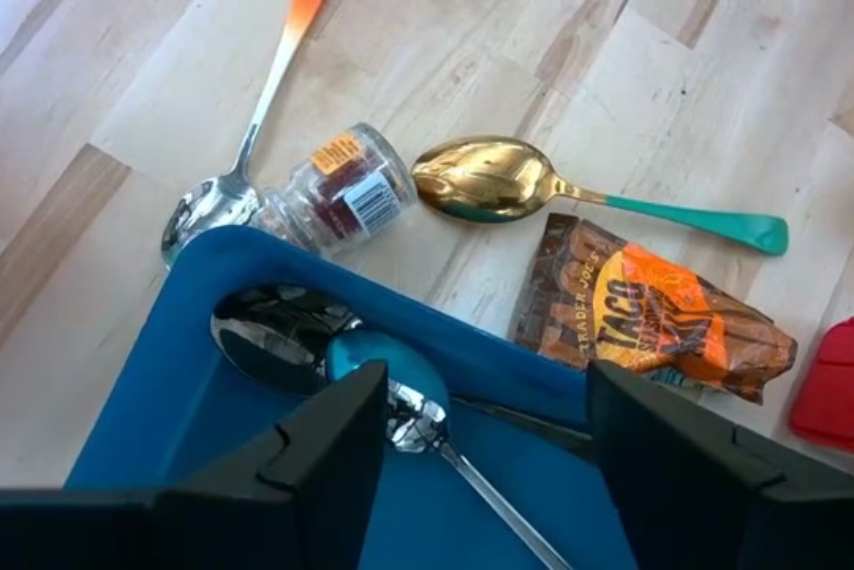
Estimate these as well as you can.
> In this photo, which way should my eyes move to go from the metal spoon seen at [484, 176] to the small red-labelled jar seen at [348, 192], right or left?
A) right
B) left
B)
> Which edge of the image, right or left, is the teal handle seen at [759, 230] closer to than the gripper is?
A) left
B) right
B)
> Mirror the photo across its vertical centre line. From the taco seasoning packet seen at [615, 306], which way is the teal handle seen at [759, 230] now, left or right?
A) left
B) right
A)
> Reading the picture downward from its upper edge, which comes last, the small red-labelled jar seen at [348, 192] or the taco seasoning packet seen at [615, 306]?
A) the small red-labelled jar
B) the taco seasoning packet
B)
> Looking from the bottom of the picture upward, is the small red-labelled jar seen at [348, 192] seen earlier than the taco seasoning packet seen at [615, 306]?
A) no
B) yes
A)
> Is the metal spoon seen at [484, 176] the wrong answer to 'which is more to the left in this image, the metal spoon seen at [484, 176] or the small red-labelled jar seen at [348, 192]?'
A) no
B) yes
B)
